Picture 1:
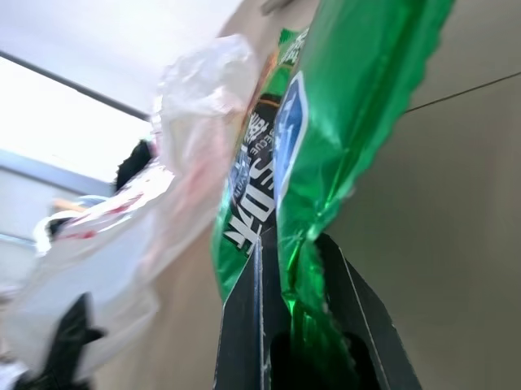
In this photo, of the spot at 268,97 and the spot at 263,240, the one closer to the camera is the spot at 263,240.
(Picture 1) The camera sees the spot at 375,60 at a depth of 2.6 in.
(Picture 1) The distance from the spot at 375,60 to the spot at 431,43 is 0.5 in.
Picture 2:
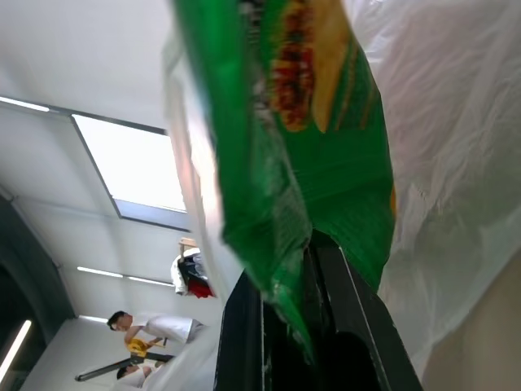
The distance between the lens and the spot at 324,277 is 2.7 in.
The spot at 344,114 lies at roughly 4.8 in from the camera.
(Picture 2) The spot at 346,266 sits 2.9 in from the camera.
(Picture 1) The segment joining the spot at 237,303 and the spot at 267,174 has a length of 2.3 in.
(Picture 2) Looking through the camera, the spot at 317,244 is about 3.1 in away.
